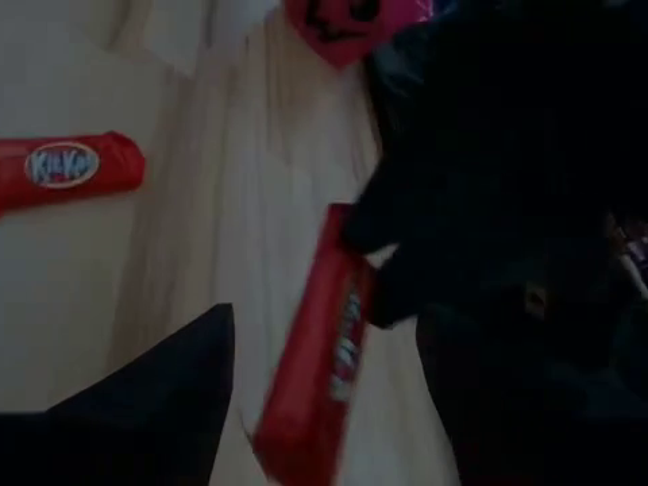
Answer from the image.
- How big a vertical shift, in the gripper frame, aims the gripper at the red-wrapped candy bar at x=4, y=174? I need it in mm. Answer in a sentence.
- Moving 20 mm up aligns it.
- Measure the sideways offset of the red-wrapped candy bar at x=4, y=174 from the jaws. I need it in mm. Tell me briefly.
- Close to 129 mm to the left.
- What's the remaining forward stroke to the red-wrapped candy bar at x=4, y=174? I need it in mm. Tell me briefly.
- 84 mm forward.
